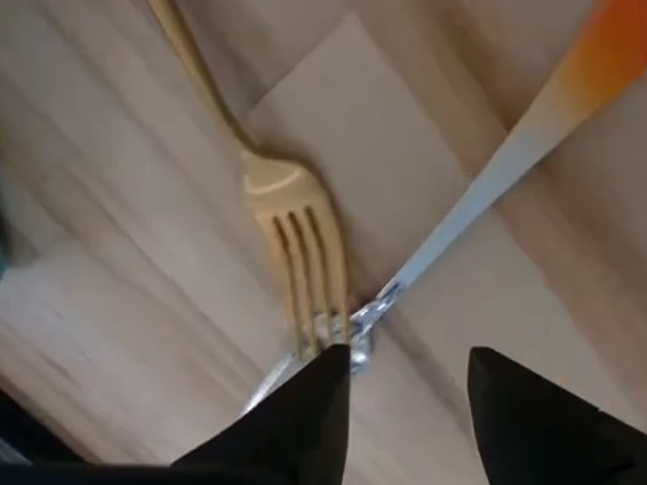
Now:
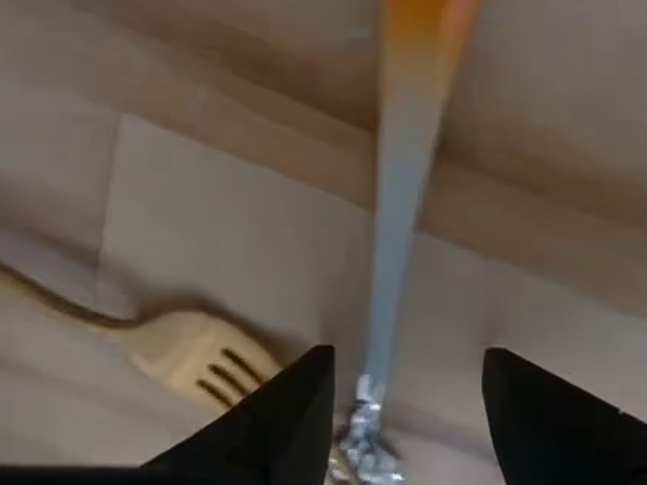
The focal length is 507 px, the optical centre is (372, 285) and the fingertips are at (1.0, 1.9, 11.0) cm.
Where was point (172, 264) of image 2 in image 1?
[312, 128]
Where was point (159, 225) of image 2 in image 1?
[322, 98]
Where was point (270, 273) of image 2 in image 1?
[373, 173]
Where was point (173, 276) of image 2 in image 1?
[305, 136]
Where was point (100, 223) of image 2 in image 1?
[284, 73]
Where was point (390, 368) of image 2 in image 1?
[409, 286]
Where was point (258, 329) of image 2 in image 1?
[338, 205]
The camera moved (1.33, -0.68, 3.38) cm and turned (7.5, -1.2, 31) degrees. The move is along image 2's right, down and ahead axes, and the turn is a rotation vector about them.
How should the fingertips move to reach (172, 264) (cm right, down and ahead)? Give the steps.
In image 1: (312, 128)
Lens distortion: small
With the camera's turn undone = (312, 128) rotated by (-7.5, 1.2, -31) degrees = (271, 244)
Parallax in x = 271 - 172 = 99 px
Pixels from centre = 271 - 372 = -101 px
Depth = (focal length * move right - pixels from centre * move ahead) / parallax = (507 * 1.33 - (-101) * 3.38) / 99 = (674.31 - (-341.38)) / 99 = 1015.69 / 99 = 10.3 cm
Right of the camera = (x - centre x) * depth / focal length = (172 - 372) * 10.3 / 507 = -4.1 cm
Down from the camera = (y - centre y) * depth / focal length = (264 - 285) * 10.3 / 507 = -0.4 cm
Offset = (right, down, depth) - fingertips = (-4.1, -0.4, 10.3) - (1.0, 1.9, 11.0) = (-5.1, -2.3, -0.7) cm
Between the fingers? no
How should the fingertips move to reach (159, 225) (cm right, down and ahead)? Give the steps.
In image 1: (322, 98)
Lens distortion: small
With the camera's turn undone = (322, 98) rotated by (-7.5, 1.2, -31) degrees = (265, 215)
Parallax in x = 265 - 159 = 106 px
Pixels from centre = 265 - 372 = -107 px
Depth = (focal length * move right - pixels from centre * move ahead) / parallax = (507 * 1.33 - (-107) * 3.38) / 106 = (674.31 - (-361.66)) / 106 = 1035.97 / 106 = 9.8 cm
Right of the camera = (x - centre x) * depth / focal length = (159 - 372) * 9.8 / 507 = -4.1 cm
Down from the camera = (y - centre y) * depth / focal length = (225 - 285) * 9.8 / 507 = -1.2 cm
Offset = (right, down, depth) - fingertips = (-4.1, -1.2, 9.8) - (1.0, 1.9, 11.0) = (-5.1, -3.1, -1.2) cm
Between the fingers? no
